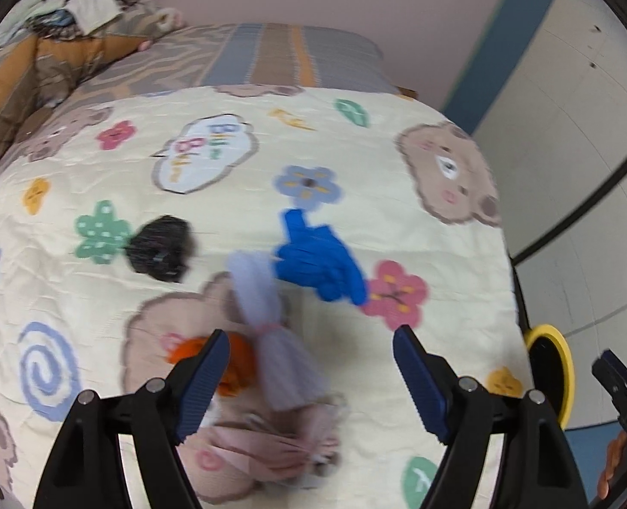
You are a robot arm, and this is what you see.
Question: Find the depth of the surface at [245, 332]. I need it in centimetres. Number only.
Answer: 23.9

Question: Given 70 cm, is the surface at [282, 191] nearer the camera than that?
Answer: yes

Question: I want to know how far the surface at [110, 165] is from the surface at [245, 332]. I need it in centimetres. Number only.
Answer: 32.6

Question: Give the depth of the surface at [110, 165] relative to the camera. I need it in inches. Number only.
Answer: 11.5

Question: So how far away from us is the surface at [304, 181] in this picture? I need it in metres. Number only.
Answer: 0.318

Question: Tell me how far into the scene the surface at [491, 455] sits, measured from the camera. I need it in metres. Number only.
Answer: 0.190

